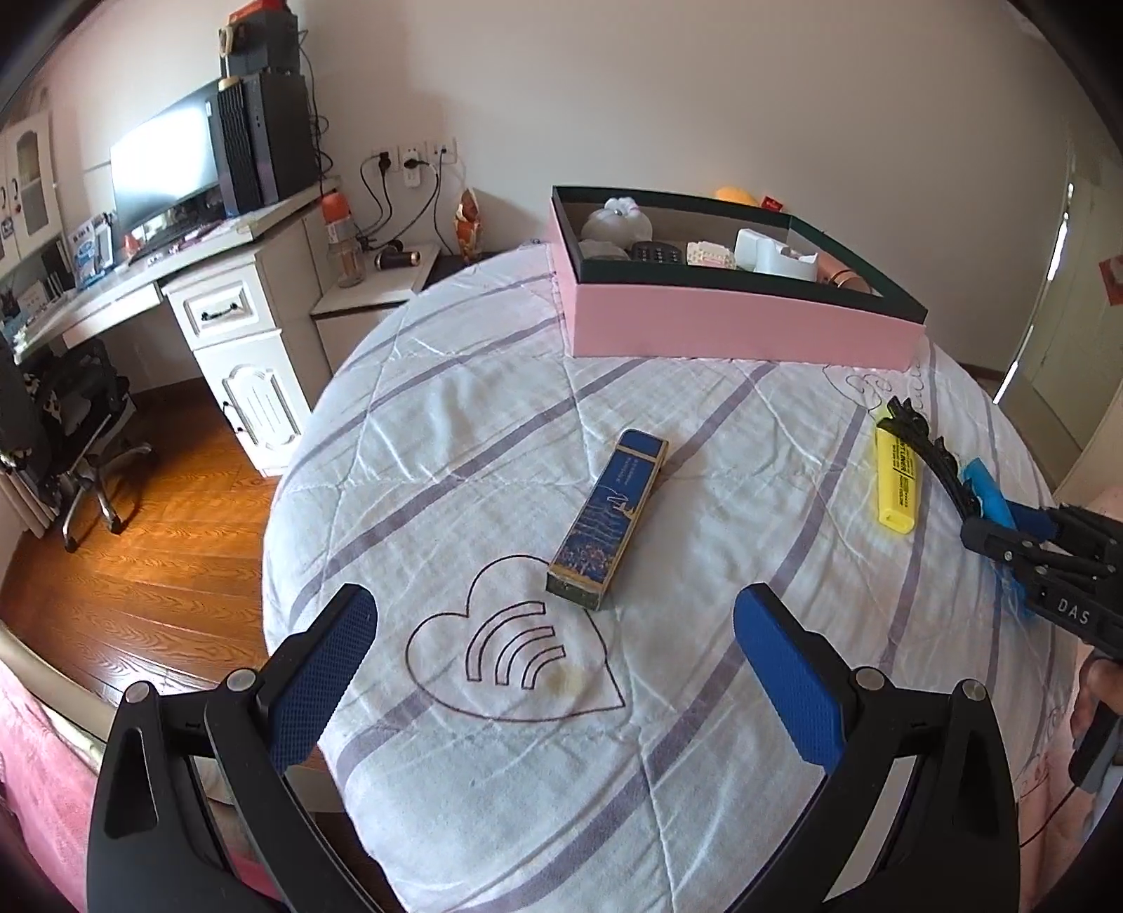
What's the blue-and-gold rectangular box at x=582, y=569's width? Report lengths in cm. approximately 2.0 cm
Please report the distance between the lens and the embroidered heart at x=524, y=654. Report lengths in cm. approximately 12.8 cm
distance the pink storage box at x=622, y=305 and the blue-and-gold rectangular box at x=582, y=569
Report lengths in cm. approximately 15.4 cm
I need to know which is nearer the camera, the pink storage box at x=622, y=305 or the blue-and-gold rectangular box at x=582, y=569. the blue-and-gold rectangular box
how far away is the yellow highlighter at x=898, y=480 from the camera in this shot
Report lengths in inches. approximately 6.6 in
